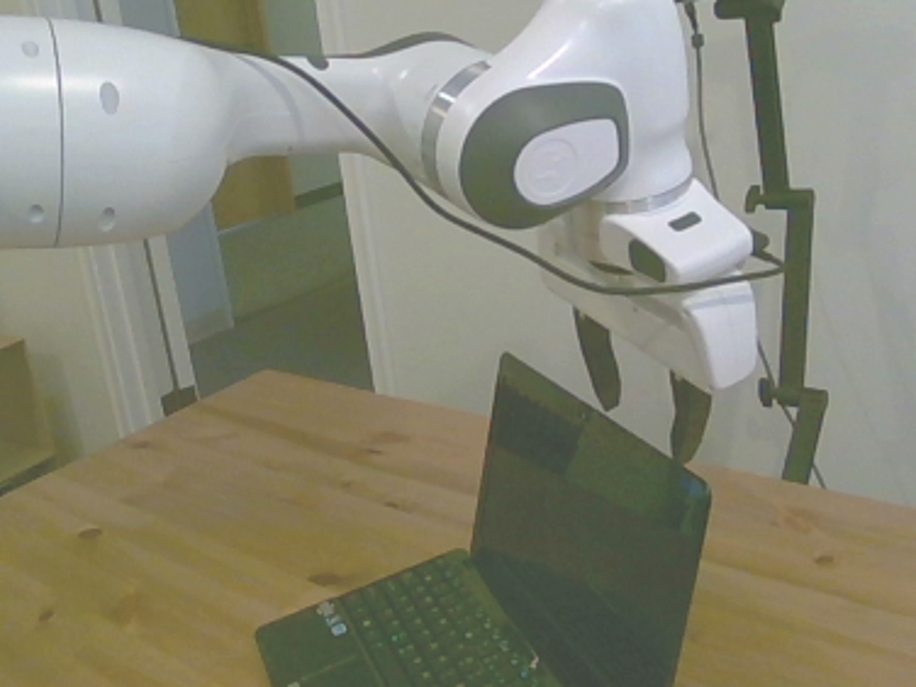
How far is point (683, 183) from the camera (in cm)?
61.5
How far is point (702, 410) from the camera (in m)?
0.68
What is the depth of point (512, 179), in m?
0.54
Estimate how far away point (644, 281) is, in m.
0.62
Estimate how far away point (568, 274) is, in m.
0.73
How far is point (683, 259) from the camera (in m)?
0.58
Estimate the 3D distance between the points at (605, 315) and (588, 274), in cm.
3.3
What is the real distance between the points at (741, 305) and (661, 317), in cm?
5.7
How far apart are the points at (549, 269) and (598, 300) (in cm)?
6.1
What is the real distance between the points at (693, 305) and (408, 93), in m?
0.22
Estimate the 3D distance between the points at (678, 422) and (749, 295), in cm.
12.4
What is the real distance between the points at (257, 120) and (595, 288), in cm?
28.1
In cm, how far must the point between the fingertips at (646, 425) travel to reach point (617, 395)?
4.0
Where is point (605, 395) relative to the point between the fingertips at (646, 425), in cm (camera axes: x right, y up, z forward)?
-2.7, 1.9, 2.5
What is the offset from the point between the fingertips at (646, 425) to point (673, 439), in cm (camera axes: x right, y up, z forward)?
0.8, -0.2, -4.9
